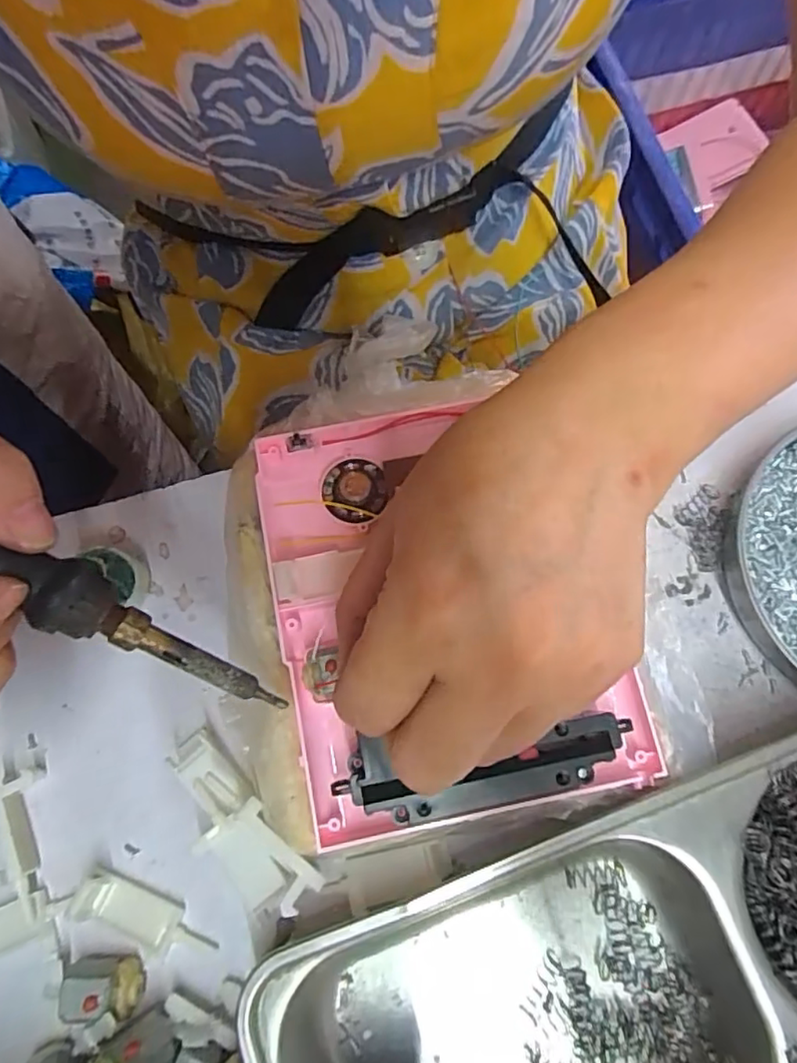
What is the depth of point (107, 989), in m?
0.224
